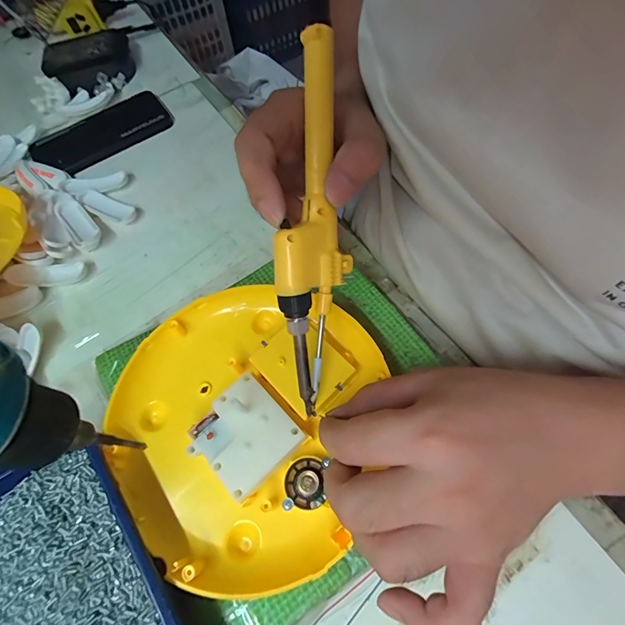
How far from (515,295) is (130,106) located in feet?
1.54

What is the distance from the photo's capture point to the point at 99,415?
0.28 m

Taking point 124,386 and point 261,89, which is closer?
point 124,386

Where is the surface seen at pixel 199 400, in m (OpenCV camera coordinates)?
(-0.080, 0.062, 0.254)

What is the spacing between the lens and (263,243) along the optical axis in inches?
13.41

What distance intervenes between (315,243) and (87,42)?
1.628ft

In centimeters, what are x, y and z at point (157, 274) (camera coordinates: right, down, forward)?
(-14.5, -3.5, 33.5)

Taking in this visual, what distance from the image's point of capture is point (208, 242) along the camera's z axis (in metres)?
0.35

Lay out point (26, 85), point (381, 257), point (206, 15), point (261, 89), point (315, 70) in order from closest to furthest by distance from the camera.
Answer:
1. point (315, 70)
2. point (381, 257)
3. point (26, 85)
4. point (261, 89)
5. point (206, 15)

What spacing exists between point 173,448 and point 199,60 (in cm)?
156.4

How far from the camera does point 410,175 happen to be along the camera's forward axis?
0.26 meters

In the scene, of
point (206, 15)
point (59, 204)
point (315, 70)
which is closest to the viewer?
point (315, 70)

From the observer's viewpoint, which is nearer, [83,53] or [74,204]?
[74,204]

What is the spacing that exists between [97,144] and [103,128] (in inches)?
1.14

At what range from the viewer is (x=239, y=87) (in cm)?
87.0

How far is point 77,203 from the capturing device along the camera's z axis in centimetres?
36.7

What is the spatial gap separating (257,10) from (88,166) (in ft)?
4.58

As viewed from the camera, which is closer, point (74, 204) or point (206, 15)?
point (74, 204)

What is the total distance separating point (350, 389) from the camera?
9.78 inches

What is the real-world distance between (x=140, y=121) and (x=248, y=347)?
323mm

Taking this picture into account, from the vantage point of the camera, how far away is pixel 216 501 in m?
0.23

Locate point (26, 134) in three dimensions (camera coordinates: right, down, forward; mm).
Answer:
(-339, -211, 425)

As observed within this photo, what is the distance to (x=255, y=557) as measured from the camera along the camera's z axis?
0.21m
